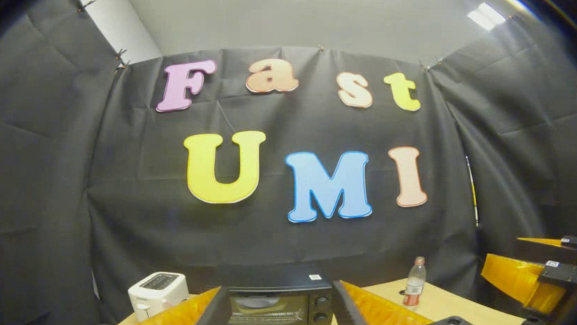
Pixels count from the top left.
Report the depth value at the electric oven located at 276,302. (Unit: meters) 0.480
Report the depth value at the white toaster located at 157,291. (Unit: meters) 0.456
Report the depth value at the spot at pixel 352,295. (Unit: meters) 0.113
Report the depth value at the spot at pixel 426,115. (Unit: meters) 1.099
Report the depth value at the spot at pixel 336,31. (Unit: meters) 2.317
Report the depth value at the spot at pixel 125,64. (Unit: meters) 1.091
